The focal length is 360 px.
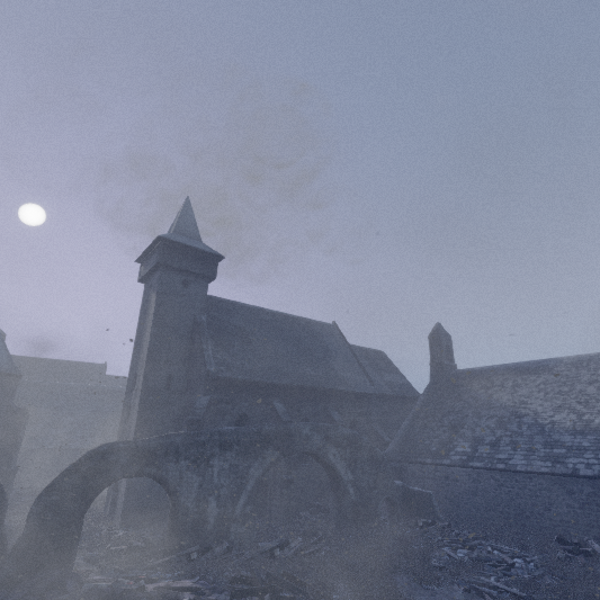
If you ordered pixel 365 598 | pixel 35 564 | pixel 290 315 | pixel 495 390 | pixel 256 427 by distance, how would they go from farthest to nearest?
pixel 290 315 → pixel 495 390 → pixel 256 427 → pixel 35 564 → pixel 365 598

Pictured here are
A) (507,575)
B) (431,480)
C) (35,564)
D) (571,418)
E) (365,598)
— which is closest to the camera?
(365,598)

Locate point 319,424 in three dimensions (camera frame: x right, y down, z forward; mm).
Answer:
(951, 6140, 17497)

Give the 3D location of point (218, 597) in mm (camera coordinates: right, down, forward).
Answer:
(-2261, 8374, 10185)

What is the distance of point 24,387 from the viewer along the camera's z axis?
122ft

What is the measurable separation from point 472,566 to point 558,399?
39.9ft

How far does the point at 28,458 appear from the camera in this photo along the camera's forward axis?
31.4 meters

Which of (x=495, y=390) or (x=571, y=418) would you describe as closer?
(x=571, y=418)

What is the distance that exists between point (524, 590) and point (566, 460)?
8486mm

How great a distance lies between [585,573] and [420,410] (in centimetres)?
1463

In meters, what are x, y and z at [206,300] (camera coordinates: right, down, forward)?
(-5.92, 0.08, 23.17)

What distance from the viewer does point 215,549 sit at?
1320 cm

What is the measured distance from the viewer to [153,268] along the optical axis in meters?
22.4

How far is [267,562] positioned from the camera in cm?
1202

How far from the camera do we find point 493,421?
20.9m

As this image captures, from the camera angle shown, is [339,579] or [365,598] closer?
[365,598]

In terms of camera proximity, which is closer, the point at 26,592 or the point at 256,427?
the point at 26,592

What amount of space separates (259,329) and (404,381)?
1442 centimetres

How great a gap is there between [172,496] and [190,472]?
96 cm

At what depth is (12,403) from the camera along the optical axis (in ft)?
72.2

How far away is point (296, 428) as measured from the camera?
16662 mm

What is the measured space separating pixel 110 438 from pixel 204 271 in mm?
23320

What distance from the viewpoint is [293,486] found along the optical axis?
1888cm
